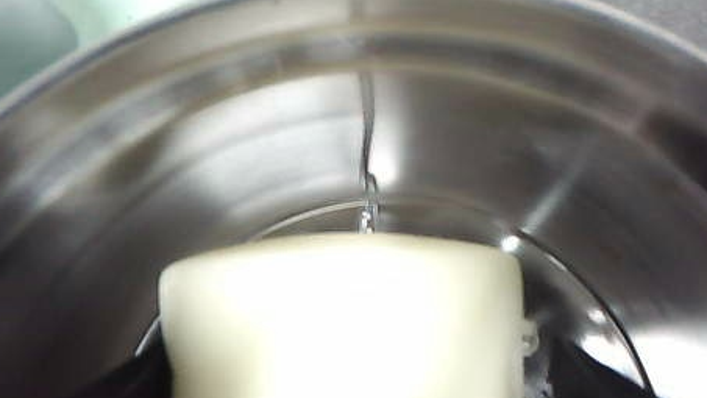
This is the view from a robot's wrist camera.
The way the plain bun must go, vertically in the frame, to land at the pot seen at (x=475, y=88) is up.
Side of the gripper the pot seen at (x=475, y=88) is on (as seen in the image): right
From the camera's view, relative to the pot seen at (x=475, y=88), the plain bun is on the left.
